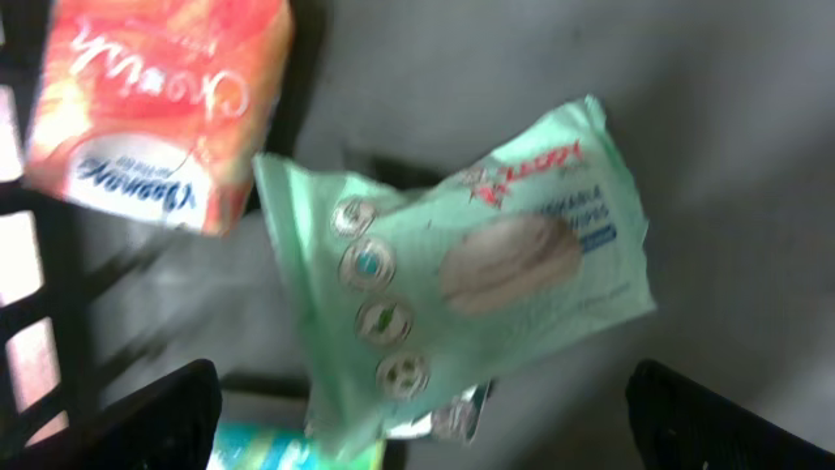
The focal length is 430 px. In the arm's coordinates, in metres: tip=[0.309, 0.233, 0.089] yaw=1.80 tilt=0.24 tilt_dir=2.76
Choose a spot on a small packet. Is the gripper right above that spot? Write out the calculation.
Small packet: pixel (161, 78)
Where the gripper would land: (392, 277)
Offset right in the image ≈ -0.064 m
Offset up in the image ≈ 0.068 m
Image right, in the arm's axes = (cos(yaw), sin(yaw)) = (cos(1.80), sin(1.80)) = (-0.227, 0.974)
Image up, in the arm's axes = (-sin(yaw), cos(yaw)) = (-0.974, -0.227)
Move = offset right × image right + offset up × image up = -0.064 × (-0.227, 0.974) + 0.068 × (-0.974, -0.227) = (-0.052, -0.078) m
Goal = tip + move = (0.309, 0.233) + (-0.052, -0.078) = (0.257, 0.155) m
Distance to move = √((-0.052)² + (-0.078)²) = 0.094 m
Lined up (within 0.02 m)? 0.094 ≥ 0.02, so no
